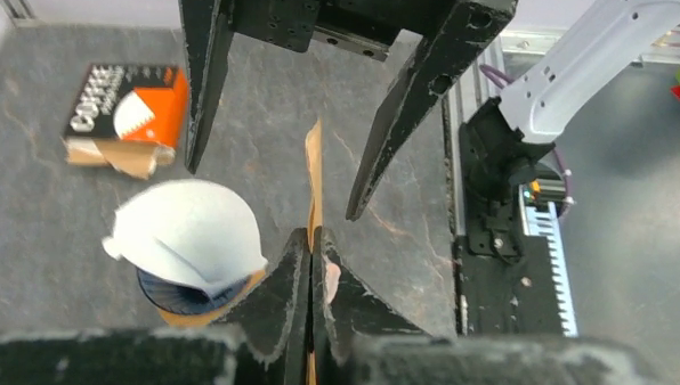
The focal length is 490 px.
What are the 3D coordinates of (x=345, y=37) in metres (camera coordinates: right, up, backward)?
(0.002, 0.079, -0.247)

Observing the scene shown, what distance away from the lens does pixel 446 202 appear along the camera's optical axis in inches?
25.63

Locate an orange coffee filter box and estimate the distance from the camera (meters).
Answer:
[126, 112], 0.632 meters

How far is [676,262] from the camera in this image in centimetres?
61.9

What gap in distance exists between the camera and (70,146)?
623mm

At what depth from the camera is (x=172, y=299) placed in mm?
383

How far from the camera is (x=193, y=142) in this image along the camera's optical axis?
0.223 metres

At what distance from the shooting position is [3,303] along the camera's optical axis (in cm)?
55.7

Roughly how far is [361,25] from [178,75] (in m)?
0.491

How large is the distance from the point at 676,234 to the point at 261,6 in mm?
632

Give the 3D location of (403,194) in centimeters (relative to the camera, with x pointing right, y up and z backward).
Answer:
(8.2, -0.2, -65.2)

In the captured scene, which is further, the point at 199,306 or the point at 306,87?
the point at 306,87

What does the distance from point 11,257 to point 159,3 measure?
1.498 feet

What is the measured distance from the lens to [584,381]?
33 mm

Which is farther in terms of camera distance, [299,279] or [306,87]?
[306,87]

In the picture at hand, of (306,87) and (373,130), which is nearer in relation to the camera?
(373,130)

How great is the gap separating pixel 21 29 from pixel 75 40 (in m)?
0.100

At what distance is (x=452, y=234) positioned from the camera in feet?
2.064
